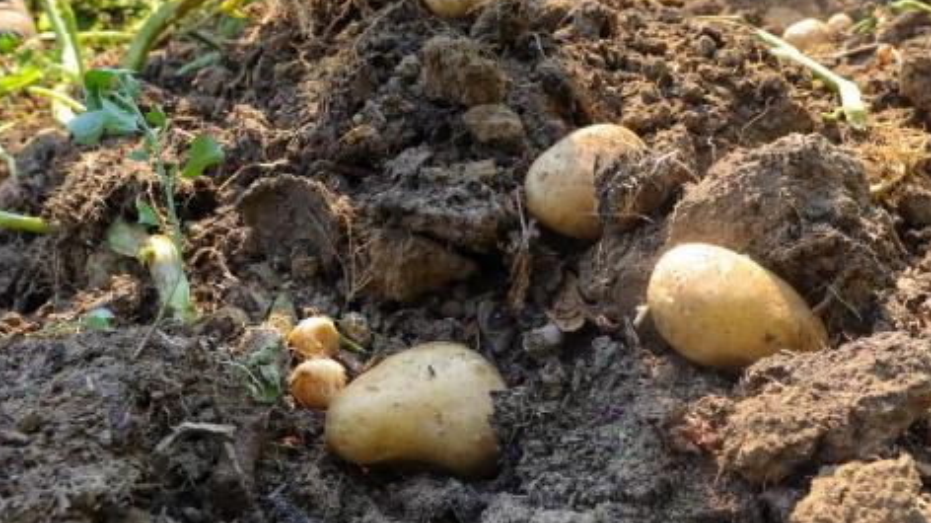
**Determine the length of the small potato at [726, 308].**
~3.6 inches

**How wide is the large potato at [419, 411], for grasping purposes?**
~2.3 inches

**check: width of the small potato at [726, 308] < 1 inch? (yes/no)**
No

**Estimate the actual length of the large potato at [419, 411].**
~3.5 inches

**how far apart the large potato at [419, 411] and the small potato at [726, 308]**
~6.3 inches

